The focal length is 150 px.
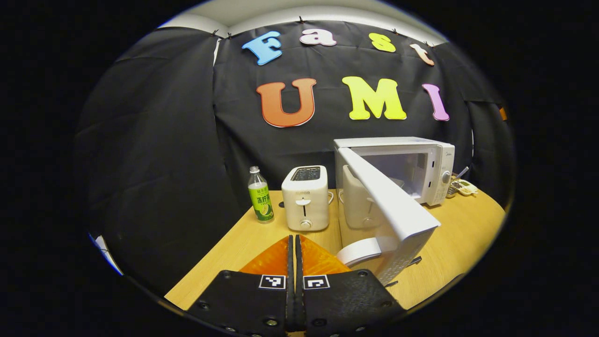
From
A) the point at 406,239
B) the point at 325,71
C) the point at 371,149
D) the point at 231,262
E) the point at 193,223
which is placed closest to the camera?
the point at 406,239

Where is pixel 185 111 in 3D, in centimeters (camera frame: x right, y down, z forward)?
(-52.5, -31.5, 49.6)

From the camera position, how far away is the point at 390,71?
571mm

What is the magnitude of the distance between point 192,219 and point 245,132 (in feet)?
1.83

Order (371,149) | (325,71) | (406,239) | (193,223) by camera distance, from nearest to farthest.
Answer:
(406,239)
(371,149)
(193,223)
(325,71)

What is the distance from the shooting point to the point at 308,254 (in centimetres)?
10.0

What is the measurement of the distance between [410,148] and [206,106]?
0.87m

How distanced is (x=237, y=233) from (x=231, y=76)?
2.863 ft

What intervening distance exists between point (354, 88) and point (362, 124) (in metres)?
0.23

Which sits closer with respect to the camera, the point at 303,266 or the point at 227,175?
the point at 303,266

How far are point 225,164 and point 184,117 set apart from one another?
13.89 inches

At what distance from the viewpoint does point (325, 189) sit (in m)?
0.36

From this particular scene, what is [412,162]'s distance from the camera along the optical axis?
0.42 metres

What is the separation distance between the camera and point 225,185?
0.71 m

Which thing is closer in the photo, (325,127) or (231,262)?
(231,262)

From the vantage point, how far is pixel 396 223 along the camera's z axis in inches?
3.23

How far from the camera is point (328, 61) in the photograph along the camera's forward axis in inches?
23.66

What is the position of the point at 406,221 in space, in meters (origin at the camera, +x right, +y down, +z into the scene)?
(0.077, 0.041, 0.080)

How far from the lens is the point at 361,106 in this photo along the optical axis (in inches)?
25.75

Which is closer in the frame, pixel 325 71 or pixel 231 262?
pixel 231 262

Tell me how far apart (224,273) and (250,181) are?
0.36 meters

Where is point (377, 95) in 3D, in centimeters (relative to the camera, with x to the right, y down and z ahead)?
(42.5, -45.9, 62.9)

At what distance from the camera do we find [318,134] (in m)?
0.69
